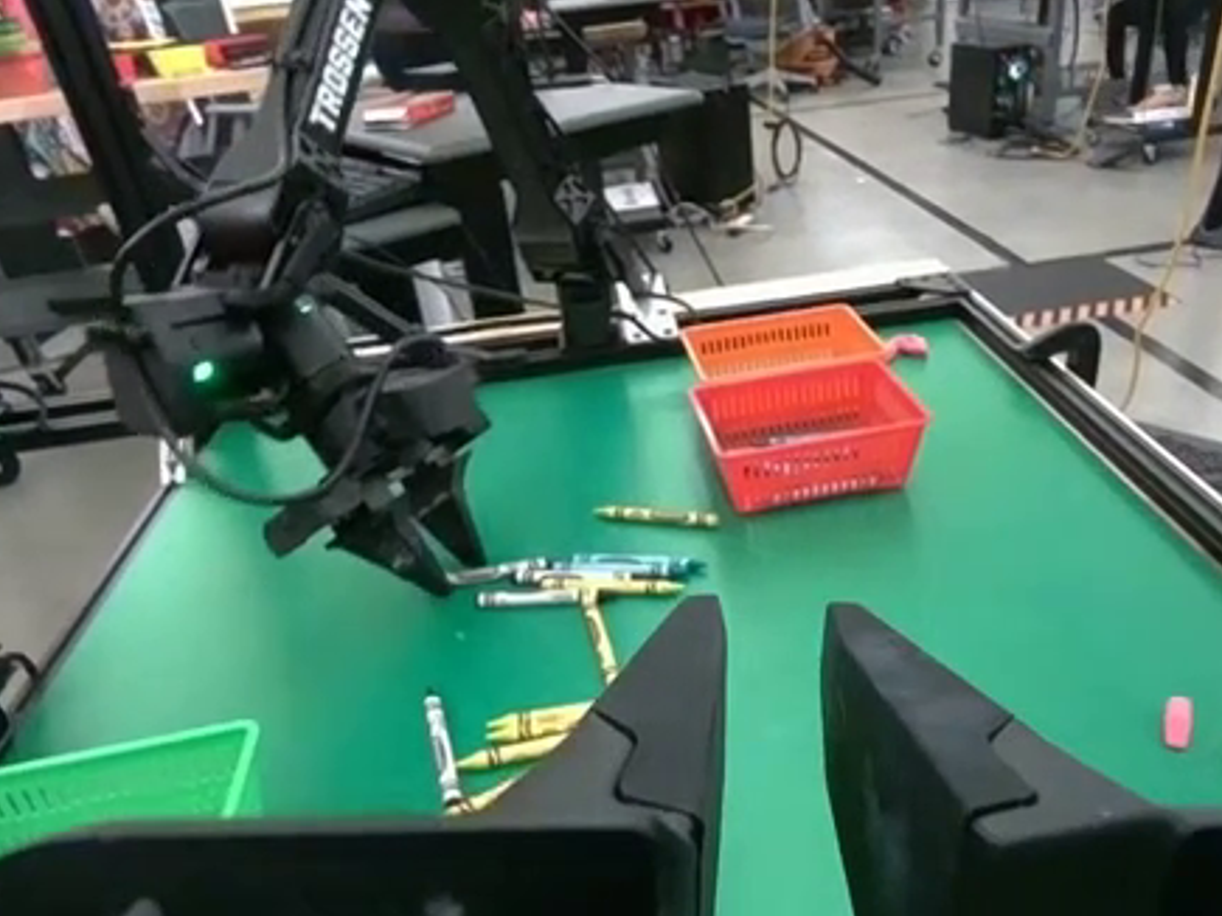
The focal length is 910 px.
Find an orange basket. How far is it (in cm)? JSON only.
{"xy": [737, 347], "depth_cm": 82.3}
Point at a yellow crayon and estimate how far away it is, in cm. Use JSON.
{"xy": [655, 515], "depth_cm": 64.5}
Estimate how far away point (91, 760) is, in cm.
41.3
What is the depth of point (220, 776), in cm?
42.9
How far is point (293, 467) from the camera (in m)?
0.770
